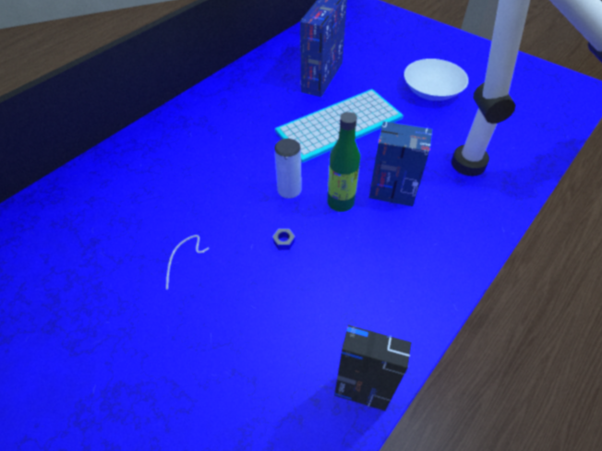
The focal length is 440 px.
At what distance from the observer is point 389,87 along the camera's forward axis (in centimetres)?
120.0

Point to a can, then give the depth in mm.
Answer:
(288, 167), 879 mm

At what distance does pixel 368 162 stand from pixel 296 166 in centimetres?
21.8

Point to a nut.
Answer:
(282, 234)

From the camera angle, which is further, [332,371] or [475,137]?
[475,137]

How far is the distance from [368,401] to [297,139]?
614mm

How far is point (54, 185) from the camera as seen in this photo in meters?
0.992

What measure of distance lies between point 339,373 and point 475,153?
59.3 cm

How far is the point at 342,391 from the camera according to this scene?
0.682m

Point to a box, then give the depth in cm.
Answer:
[322,41], 104.6 cm

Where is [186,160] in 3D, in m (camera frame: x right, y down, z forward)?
(-0.270, -0.154, 1.035)

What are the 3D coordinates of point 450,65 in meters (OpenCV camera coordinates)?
(0.408, -0.440, 1.189)

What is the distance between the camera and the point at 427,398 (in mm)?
1529

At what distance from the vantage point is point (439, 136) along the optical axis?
1.078 m

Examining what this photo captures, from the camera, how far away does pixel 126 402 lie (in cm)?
70.7

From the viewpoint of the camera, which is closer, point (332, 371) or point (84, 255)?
point (332, 371)

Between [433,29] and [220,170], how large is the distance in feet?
2.828

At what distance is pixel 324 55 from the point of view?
108.8cm

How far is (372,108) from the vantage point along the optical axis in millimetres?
1119
